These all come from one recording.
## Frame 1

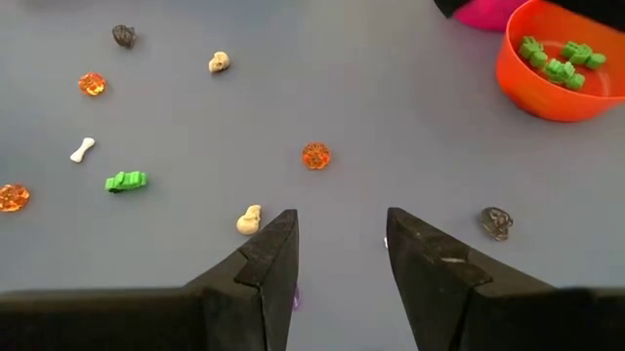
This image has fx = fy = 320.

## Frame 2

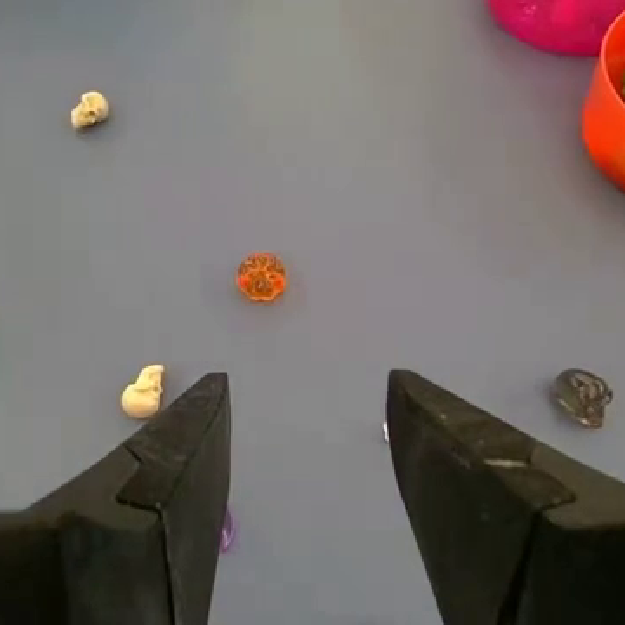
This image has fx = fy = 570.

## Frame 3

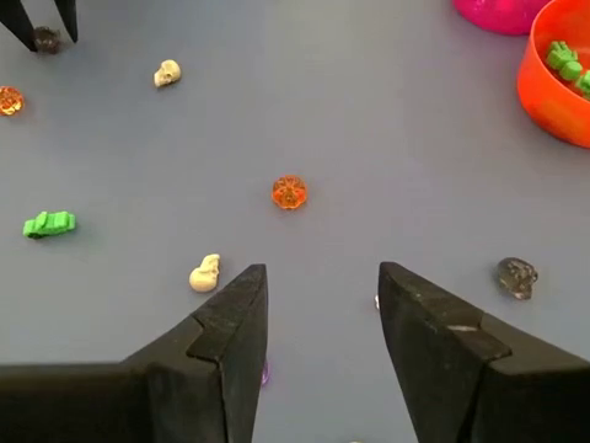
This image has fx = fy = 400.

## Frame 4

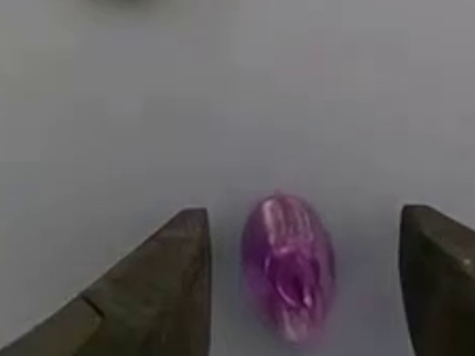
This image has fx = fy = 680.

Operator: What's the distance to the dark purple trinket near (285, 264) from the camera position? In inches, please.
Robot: approx. 4.2 inches
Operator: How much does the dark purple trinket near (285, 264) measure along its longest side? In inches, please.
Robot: approx. 0.9 inches
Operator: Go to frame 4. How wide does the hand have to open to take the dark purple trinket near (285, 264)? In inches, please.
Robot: approx. 0.6 inches
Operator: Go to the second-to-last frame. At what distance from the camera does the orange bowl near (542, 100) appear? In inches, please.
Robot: approx. 10.5 inches
